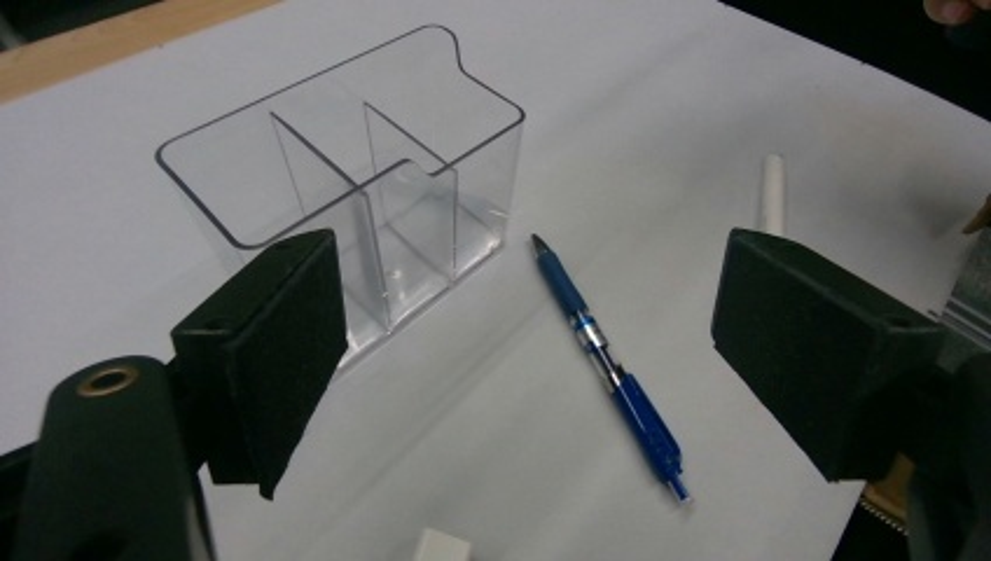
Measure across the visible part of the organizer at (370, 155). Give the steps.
True size ≈ 11.7 cm
Edge pixels: (299, 82), (448, 291)
Size in pixels = √((448 - 299)² + (291 - 82)²) = 257 px
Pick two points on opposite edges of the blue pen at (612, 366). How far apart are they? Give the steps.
True size ≈ 14.4 cm
Edge pixels: (538, 238), (689, 498)
Size in pixels = √((689 - 538)² + (498 - 238)²) = 301 px
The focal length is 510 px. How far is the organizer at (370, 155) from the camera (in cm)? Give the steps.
Depth = focal length × true size / size in pixels = 510 × 11.7 / 257 = 23.2 cm
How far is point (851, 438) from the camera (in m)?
0.074
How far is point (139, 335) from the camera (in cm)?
24.3
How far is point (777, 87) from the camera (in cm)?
38.6
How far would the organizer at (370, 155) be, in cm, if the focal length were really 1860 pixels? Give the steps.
Depth = focal length × true size / size in pixels = 1860 × 11.7 / 257 = 84.7 cm
